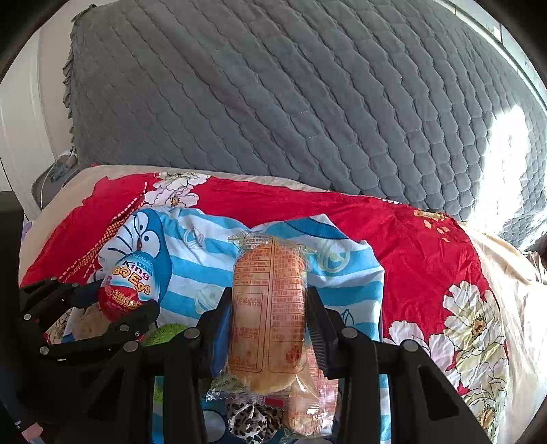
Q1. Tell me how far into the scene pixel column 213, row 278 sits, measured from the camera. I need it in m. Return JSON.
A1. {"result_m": 0.23}

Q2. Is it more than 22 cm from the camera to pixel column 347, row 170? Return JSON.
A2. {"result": true}

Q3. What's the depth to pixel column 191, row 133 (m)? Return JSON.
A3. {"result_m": 0.38}

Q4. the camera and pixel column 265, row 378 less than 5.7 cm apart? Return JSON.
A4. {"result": false}

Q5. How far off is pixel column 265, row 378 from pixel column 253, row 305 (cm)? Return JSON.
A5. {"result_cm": 4}

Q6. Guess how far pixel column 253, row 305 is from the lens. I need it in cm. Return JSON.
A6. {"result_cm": 10}

